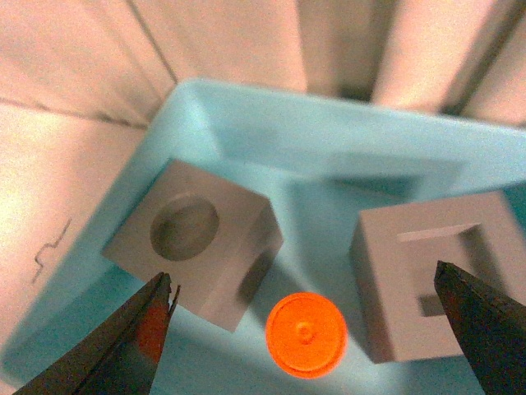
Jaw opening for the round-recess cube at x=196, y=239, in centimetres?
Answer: 7.9 centimetres
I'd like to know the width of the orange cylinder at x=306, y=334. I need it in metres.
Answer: 0.045 metres
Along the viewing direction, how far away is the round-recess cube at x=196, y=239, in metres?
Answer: 0.226 metres
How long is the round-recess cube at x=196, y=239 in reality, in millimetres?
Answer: 114 millimetres
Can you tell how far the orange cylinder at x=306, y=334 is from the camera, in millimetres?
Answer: 183 millimetres
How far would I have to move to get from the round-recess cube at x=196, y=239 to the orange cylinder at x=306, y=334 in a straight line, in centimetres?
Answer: 9.5 centimetres
